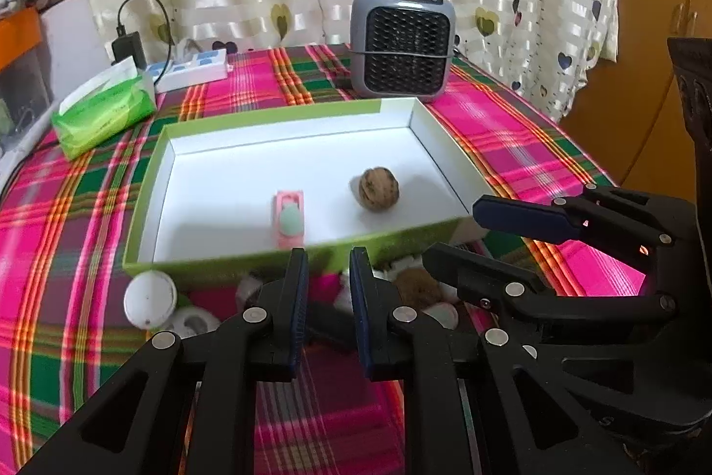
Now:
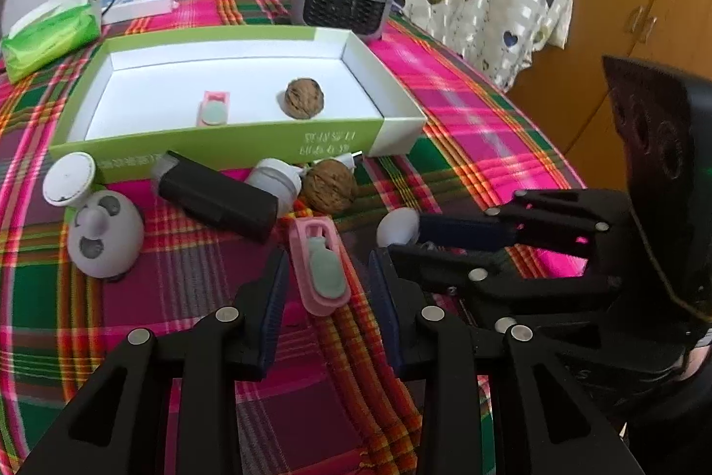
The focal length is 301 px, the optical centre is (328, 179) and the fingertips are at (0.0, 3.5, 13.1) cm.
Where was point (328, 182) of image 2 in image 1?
[410, 295]
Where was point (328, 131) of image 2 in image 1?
[407, 237]
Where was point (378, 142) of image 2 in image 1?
[455, 236]
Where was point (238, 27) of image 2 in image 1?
[300, 105]
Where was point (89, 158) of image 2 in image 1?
[169, 280]
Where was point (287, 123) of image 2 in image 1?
[366, 237]
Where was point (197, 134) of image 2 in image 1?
[279, 256]
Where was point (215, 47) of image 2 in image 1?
[279, 128]
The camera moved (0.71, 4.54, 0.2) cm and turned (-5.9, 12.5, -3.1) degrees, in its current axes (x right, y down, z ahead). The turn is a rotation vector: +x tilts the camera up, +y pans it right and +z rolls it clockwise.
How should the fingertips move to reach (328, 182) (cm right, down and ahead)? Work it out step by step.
Match in image 1: (410, 295)
Lens distortion: too large to triangulate
Depth ≈ 15.6 cm
Right of the camera = (x - centre x) * depth / focal length = (328 - 328) * 15.6 / 301 = 0.0 cm
Down from the camera = (y - centre y) * depth / focal length = (182 - 179) * 15.6 / 301 = 0.2 cm
From the fingertips = (right, down, depth) - fingertips = (0.0, 0.2, 15.6) - (0.0, 3.5, 13.1) = (0.0, -3.3, 2.5) cm
Between the fingers? no
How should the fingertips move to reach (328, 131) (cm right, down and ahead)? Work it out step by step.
Match in image 1: (407, 237)
Lens distortion: small
With the camera's turn undone = (407, 237) rotated by (5.9, -12.5, 3.1) degrees = (337, 206)
Disparity in y = 206 - 131 = 75 px
Pixels from centre = 206 - 179 = 27 px
Depth = (focal length * move down - pixels from centre * move ahead) / disparity = (301 * 4.54 - 27 * 0.2) / 75 = (1366.54 - 5.4) / 75 = 1361.14 / 75 = 18.1 cm
Right of the camera = (x - centre x) * depth / focal length = (328 - 328) * 18.1 / 301 = 0.0 cm
Down from the camera = (y - centre y) * depth / focal length = (131 - 179) * 18.1 / 301 = -2.9 cm
From the fingertips = (right, down, depth) - fingertips = (0.0, -2.9, 18.1) - (0.0, 3.5, 13.1) = (0.0, -6.4, 5.0) cm
Between the fingers? no
